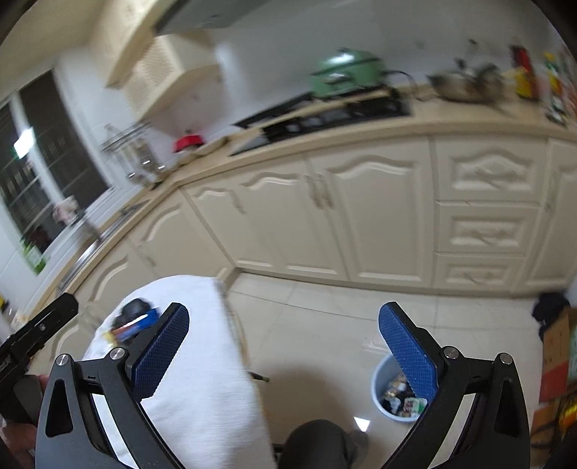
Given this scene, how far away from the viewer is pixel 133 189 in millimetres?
1414

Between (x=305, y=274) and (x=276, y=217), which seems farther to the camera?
(x=305, y=274)

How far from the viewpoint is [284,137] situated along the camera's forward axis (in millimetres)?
825

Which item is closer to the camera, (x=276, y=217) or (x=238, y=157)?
(x=238, y=157)

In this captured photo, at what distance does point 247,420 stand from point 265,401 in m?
0.805

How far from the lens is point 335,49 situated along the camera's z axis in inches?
33.07

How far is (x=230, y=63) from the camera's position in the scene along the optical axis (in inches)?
43.10

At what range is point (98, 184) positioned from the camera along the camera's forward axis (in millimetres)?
1233

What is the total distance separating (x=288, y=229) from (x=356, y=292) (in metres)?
0.476

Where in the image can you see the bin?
(391, 393)

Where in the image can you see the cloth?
(198, 384)

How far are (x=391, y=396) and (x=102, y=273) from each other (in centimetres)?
131.4

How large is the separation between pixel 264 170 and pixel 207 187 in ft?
1.259

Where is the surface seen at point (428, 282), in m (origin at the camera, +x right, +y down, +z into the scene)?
(0.611, 0.208, 0.852)

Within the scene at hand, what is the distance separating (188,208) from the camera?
3.990 ft

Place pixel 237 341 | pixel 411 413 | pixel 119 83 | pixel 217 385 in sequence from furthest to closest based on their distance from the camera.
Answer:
pixel 119 83
pixel 411 413
pixel 237 341
pixel 217 385

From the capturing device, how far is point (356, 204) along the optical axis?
0.773 m

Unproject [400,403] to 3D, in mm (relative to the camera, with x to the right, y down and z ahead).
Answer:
(391, 575, 559)

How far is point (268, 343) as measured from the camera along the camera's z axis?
1065 millimetres
